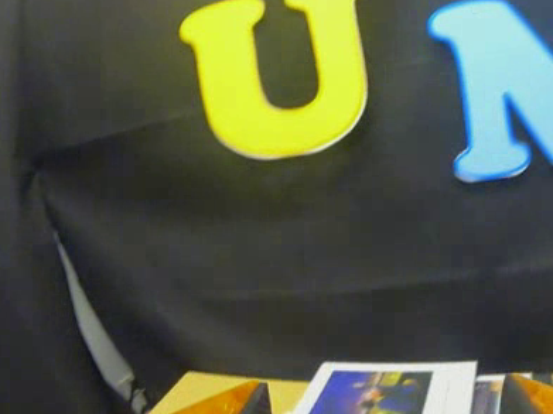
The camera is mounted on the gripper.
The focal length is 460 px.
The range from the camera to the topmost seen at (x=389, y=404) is 53.2 centimeters.
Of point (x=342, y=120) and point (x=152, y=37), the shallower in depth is point (x=342, y=120).
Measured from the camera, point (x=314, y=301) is 81.4 centimeters away.
